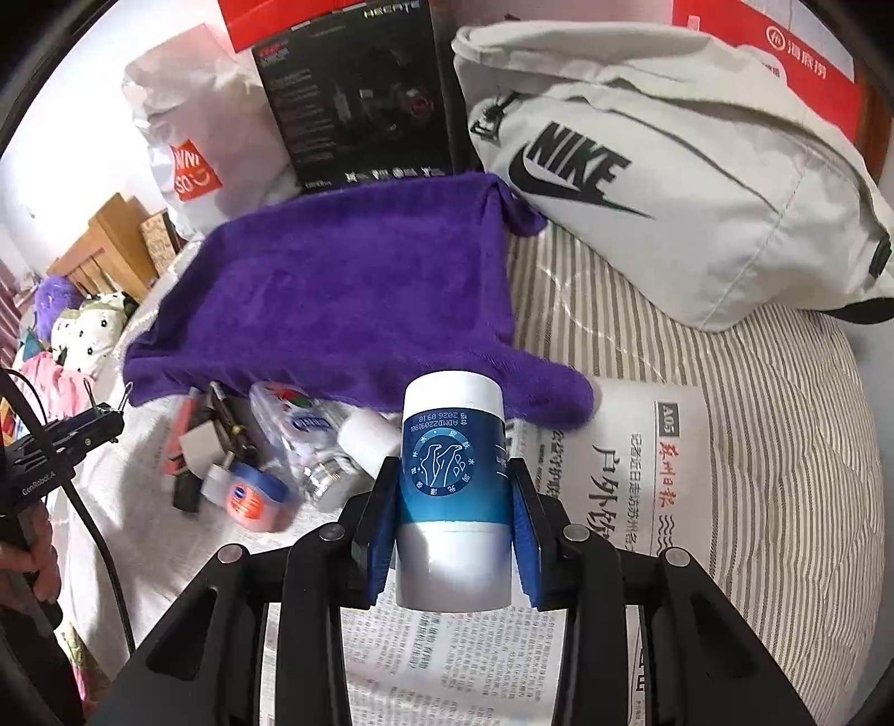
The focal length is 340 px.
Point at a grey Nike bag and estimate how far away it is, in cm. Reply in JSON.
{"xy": [662, 144], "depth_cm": 14.2}
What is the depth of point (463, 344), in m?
0.17
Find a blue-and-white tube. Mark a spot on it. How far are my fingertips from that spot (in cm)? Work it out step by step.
Where the fingertips would meet: pixel (457, 475), depth ≈ 12.9 cm
Blue-and-white tube: pixel (454, 515), depth ≈ 8.4 cm
Forward = object depth - fingertip depth = 8.4 - 12.9 = -4.5 cm
Right of the fingertips ≈ -0.1 cm
Down from the fingertips ≈ -0.2 cm
Straight-line distance = sqrt(forward^2 + right^2 + down^2) = sqrt((-4.5)^2 + (-0.1)^2 + (-0.2)^2) = 4.5 cm
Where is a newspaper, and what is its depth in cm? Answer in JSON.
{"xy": [631, 474], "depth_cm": 15.6}
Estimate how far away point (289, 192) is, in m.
0.37
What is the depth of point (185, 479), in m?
0.18
